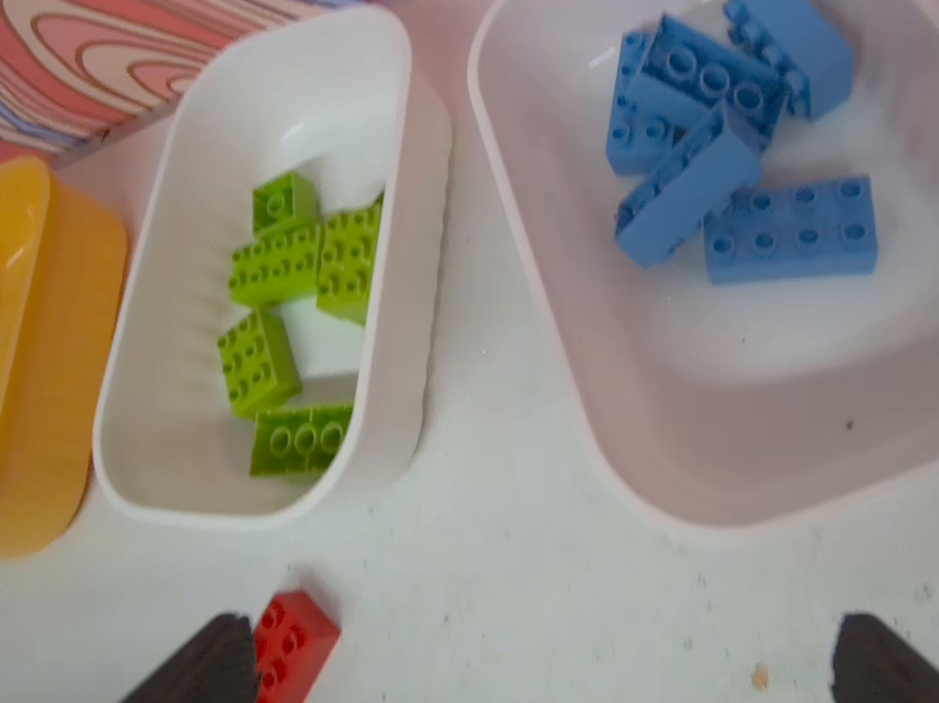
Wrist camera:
- Does moving the blue brick at <790, 232> to the image centre require decreasing its x-coordinate?
- yes
- Is it accurate to tell a viewer of this photo that the blue brick at <790, 232> sits on the left side of the lime green lego at <350, 232>?
- no
- With a gradient filter shading the upper part of the frame, which of the red lego at <295, 634> or the lime green lego at <350, 232> receives heavier shading?
- the lime green lego
- Sliding a ruler held flat across the picture from its top edge downward, which of the blue brick at <790, 232> or the red lego at <295, 634> does the ruler reach first?
- the blue brick
- Suppose the picture is rotated 360 degrees. Which side of the gripper would the lime green lego at <350, 232> then be on, left or right?
- left
- From the camera's perspective, should a hand pushing the red lego at <295, 634> sideways toward the gripper start on its right or left side?
- left
